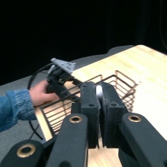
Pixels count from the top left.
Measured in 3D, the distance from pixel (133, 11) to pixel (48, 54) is 1.0 m.
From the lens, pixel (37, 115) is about 0.5 m away.
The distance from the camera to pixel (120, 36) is 1.6 m.
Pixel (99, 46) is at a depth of 1.5 m.
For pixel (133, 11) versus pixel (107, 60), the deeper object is pixel (133, 11).
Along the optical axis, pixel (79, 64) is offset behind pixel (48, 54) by 0.3 m.
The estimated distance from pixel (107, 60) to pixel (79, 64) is 0.9 m.
